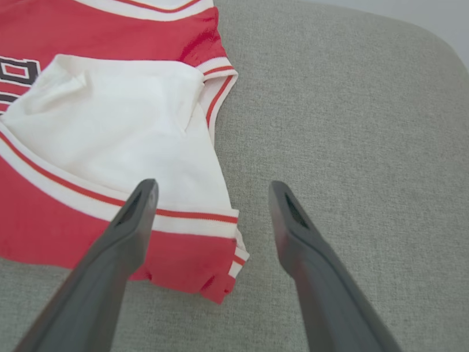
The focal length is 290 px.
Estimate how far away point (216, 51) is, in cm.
23.0
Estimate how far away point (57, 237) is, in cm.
14.1
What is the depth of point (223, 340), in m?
0.158
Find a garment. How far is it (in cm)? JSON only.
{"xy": [10, 192], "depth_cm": 14.4}
